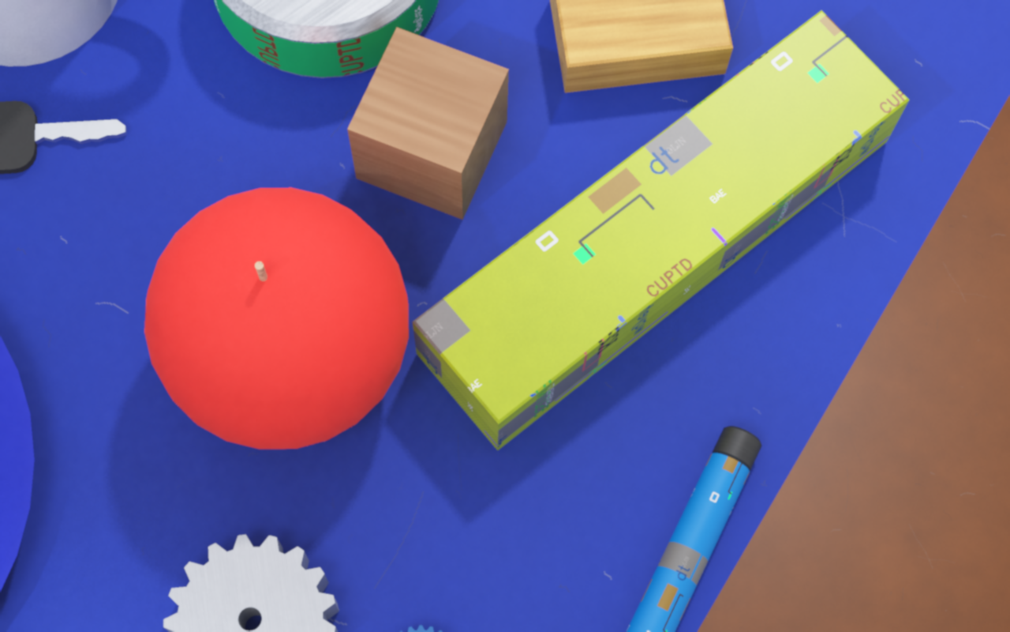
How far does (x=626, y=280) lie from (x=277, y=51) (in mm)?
151

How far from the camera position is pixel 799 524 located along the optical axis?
128.1 centimetres

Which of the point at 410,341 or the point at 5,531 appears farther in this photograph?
the point at 410,341

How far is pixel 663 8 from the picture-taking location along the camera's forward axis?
597 millimetres

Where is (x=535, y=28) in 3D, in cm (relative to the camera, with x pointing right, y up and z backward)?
(1.1, 10.5, -61.8)

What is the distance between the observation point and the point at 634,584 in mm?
553

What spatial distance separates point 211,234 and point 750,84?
7.48 inches

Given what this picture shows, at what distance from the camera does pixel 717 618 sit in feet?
4.126

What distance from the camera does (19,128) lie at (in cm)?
59.9

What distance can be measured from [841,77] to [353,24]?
0.549ft

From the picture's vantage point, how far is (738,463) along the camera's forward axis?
55.2cm

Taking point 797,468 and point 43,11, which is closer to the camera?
point 43,11

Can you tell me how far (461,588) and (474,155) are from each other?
0.144 metres

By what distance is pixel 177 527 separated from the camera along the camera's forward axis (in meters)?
0.557

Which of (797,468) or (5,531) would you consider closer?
(5,531)

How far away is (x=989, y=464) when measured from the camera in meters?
1.298

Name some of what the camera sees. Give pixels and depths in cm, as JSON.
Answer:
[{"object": "box", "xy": [656, 229], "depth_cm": 55.5}]

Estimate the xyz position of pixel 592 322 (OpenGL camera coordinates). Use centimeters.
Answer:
(2.8, -0.2, -54.4)
